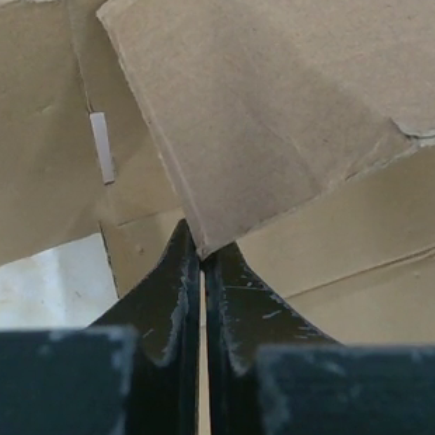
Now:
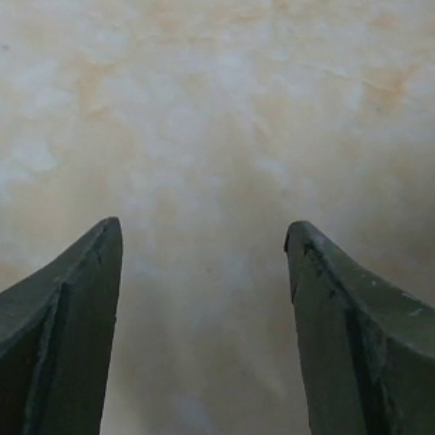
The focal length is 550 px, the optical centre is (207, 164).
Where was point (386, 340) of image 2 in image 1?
on the gripper
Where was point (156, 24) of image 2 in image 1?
out of view
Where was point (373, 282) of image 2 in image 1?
on the gripper
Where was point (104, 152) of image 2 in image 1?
out of view
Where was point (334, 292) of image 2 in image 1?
on the gripper
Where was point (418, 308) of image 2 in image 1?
on the gripper
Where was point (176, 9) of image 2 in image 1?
out of view
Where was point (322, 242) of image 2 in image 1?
on the gripper
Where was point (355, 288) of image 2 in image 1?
on the gripper
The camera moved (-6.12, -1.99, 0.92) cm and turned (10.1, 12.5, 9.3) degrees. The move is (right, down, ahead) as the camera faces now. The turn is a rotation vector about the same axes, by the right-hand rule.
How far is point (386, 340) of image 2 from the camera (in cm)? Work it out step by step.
Same point in image 1: it moves with the camera, so can't triangulate
Depth: about 7.4 cm
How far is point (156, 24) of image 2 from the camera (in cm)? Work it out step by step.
Same point in image 1: out of view, so can't triangulate
Depth: about 33.1 cm
